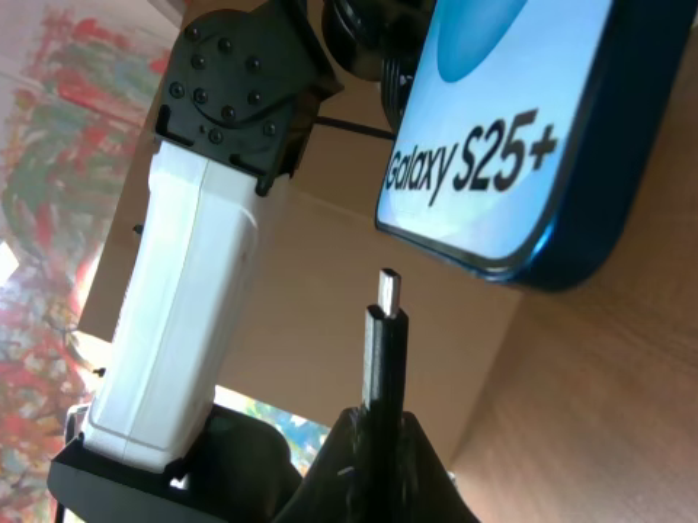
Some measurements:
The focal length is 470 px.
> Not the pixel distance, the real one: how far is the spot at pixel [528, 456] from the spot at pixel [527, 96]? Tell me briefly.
About 0.68m apart.
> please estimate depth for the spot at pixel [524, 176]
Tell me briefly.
0.05m, roughly.
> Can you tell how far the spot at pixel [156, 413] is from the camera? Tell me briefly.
Roughly 0.27m from the viewpoint.
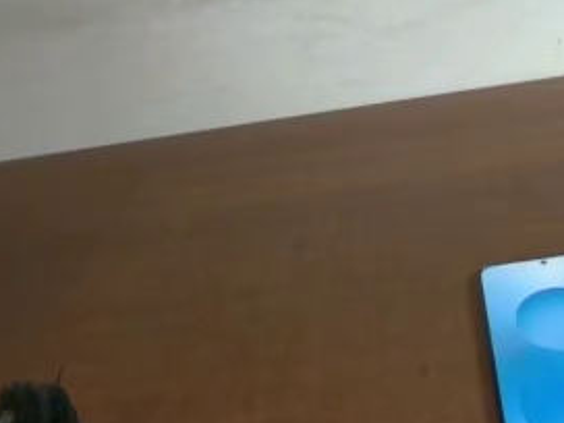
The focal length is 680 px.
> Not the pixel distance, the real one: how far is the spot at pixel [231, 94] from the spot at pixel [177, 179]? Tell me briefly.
About 0.11m apart.
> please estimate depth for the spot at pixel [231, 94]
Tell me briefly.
0.64m, roughly.
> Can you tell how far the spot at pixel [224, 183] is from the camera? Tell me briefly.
Roughly 0.56m from the viewpoint.
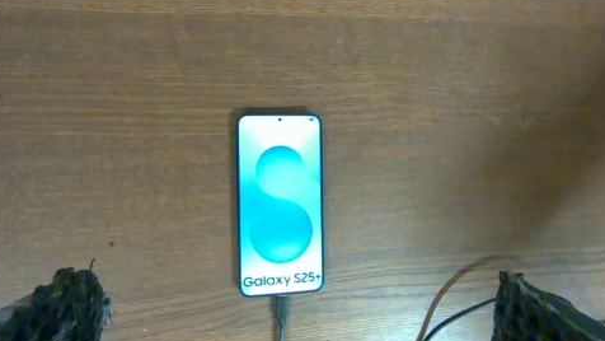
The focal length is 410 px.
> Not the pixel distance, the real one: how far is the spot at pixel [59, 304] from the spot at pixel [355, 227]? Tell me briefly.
About 0.33m apart.
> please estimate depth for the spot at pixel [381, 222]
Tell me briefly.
0.40m, roughly.
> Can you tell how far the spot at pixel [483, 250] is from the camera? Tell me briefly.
Roughly 0.42m from the viewpoint.
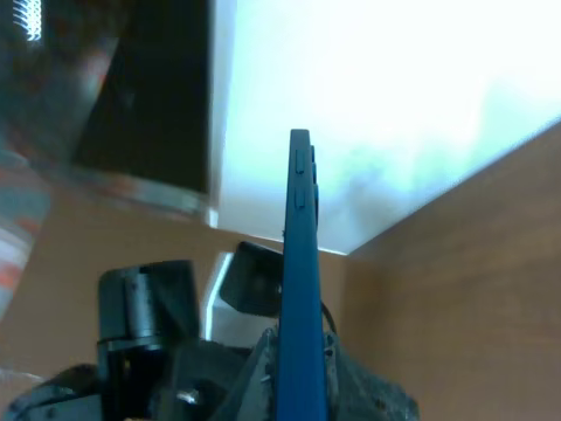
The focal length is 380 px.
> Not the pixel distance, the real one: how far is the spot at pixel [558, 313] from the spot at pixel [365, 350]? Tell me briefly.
About 0.44m apart.
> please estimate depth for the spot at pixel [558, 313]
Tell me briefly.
0.33m, roughly.
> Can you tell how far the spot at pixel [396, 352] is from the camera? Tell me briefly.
Roughly 0.61m from the viewpoint.
